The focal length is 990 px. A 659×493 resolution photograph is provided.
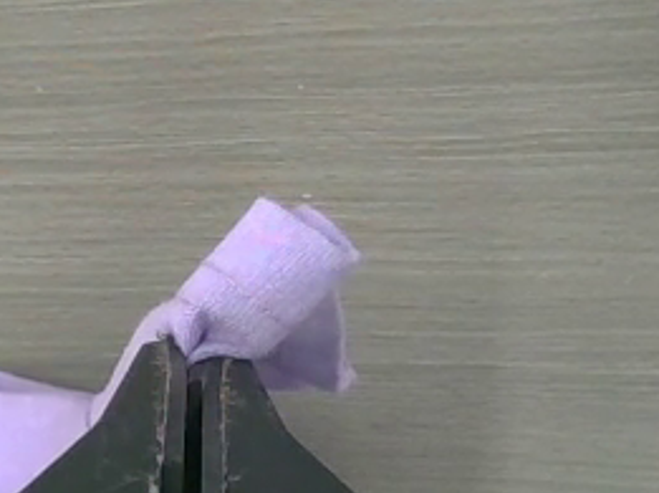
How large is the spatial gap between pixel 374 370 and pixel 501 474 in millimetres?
75

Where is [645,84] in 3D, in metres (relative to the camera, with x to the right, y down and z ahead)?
(0.156, -0.081, 0.514)

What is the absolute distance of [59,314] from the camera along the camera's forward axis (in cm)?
51.7

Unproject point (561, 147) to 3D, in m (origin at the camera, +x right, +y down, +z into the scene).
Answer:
(0.115, -0.049, 0.510)

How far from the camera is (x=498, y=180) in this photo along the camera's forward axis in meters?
0.51

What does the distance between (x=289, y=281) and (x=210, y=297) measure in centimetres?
1.2

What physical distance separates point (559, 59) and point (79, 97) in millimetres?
263

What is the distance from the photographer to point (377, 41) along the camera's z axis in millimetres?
542

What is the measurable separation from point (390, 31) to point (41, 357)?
0.26 metres

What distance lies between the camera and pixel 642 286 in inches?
19.05

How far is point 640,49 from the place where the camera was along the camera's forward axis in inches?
20.50

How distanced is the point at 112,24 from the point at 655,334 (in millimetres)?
338

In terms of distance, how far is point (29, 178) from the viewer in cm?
54.5

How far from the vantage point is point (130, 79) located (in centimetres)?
55.5

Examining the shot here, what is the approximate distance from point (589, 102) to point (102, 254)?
0.866 feet

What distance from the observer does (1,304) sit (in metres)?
0.52

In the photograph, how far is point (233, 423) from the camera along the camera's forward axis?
107mm

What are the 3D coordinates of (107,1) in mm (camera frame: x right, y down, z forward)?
(-132, -145, 574)
